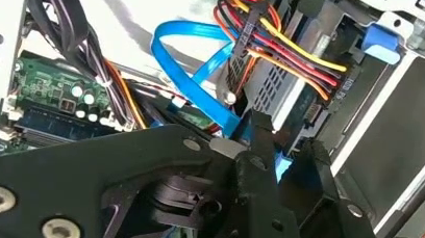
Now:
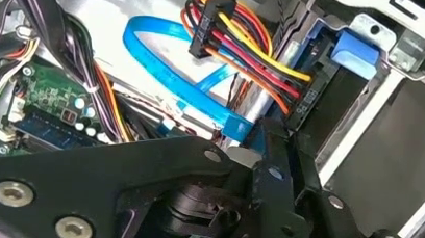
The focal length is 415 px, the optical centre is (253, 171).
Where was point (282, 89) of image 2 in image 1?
[323, 80]
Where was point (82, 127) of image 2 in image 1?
[83, 114]
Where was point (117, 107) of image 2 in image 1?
[130, 95]
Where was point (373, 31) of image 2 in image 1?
[396, 24]
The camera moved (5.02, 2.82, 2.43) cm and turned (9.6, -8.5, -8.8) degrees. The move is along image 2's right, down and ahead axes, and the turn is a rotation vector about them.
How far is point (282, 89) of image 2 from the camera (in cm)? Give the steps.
Match in image 1: (323, 80)
Lens distortion: small
Without the rotation = (323, 80) rotated by (-9.6, 8.5, 8.8) degrees = (394, 165)
Disparity in x = 394 - 282 = 112 px
Pixels from centre = 394 - 253 = 141 px
Depth = (focal length * move right - pixels from centre * move ahead) / disparity = (415 * 5.02 - 141 * 2.43) / 112 = (2083.3 - 342.63) / 112 = 1740.67 / 112 = 15.5 cm
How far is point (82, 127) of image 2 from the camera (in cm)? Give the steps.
Match in image 1: (83, 114)
Lens distortion: small
Without the rotation = (83, 114) rotated by (-9.6, 8.5, 8.8) degrees = (158, 165)
Disparity in x = 158 - 82 = 76 px
Pixels from centre = 158 - 253 = -95 px
Depth = (focal length * move right - pixels from centre * move ahead) / disparity = (415 * 5.02 - (-95) * 2.43) / 76 = (2083.3 - (-230.85)) / 76 = 2314.15 / 76 = 30.4 cm
